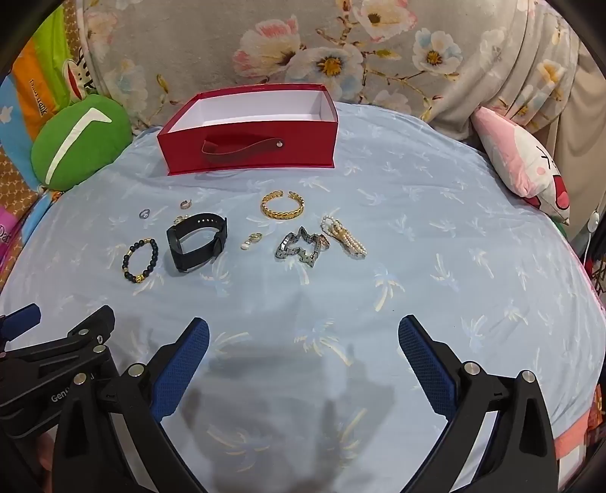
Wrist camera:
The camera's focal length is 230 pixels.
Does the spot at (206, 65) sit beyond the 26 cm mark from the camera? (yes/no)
yes
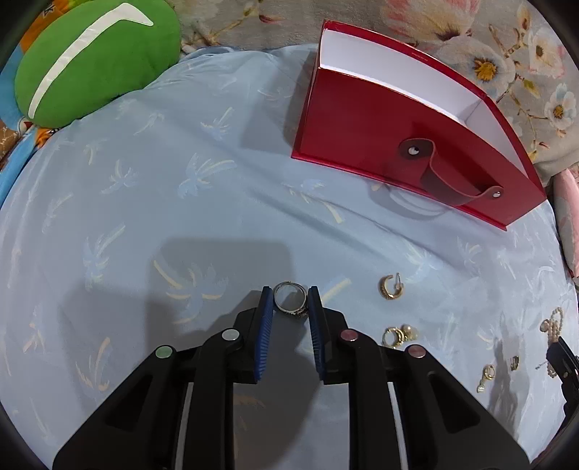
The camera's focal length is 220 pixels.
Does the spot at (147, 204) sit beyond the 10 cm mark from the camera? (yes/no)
yes
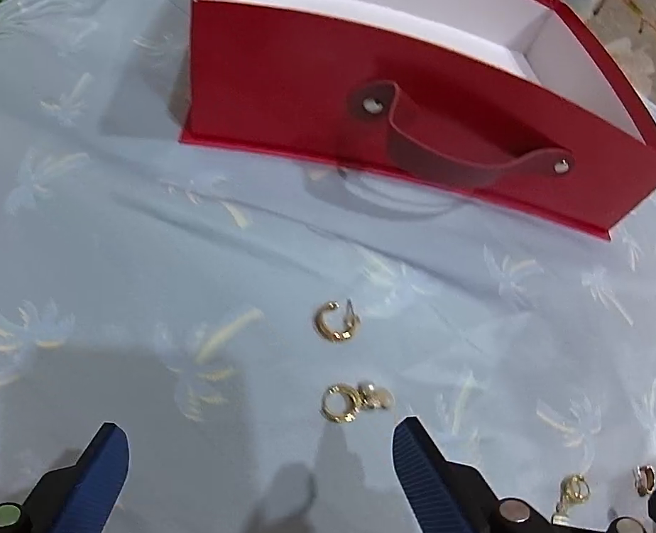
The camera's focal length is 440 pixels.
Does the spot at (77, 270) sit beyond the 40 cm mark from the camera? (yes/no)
no
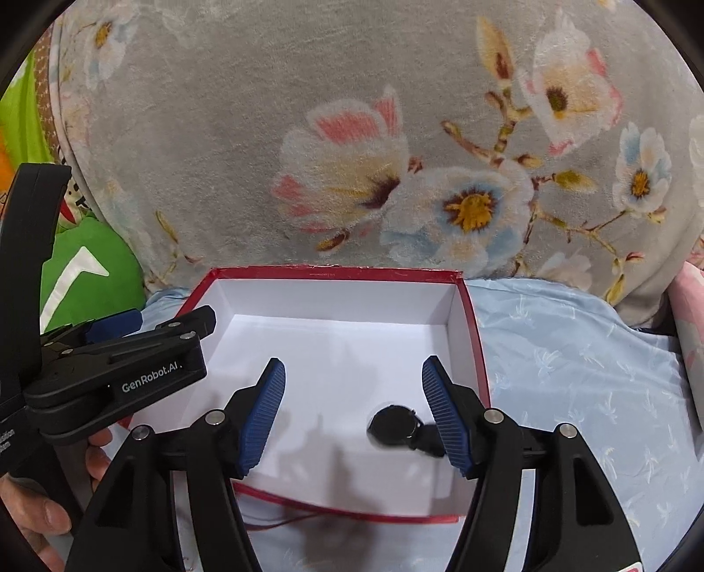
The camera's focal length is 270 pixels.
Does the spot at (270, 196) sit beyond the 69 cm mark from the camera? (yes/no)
no
